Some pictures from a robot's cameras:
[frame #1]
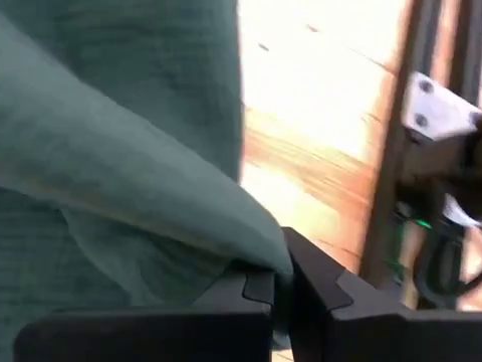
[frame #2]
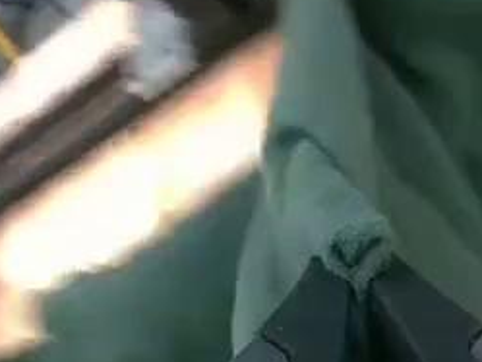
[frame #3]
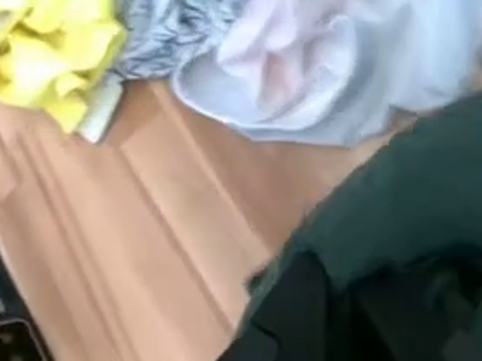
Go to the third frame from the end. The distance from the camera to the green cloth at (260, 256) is 7.9 centimeters.
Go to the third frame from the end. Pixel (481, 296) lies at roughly 25.5 centimeters from the camera.
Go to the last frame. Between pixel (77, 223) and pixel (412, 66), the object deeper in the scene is pixel (77, 223).
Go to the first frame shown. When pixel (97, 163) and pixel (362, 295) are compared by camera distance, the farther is pixel (97, 163).
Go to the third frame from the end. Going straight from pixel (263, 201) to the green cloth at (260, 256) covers 13.2 centimeters.
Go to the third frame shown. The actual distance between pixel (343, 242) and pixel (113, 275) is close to 34.1 centimeters.
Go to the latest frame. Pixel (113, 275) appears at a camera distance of 41.1 centimeters.
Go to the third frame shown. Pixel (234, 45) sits 35.1 centimeters from the camera.
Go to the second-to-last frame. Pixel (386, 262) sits 9.5 centimeters from the camera.
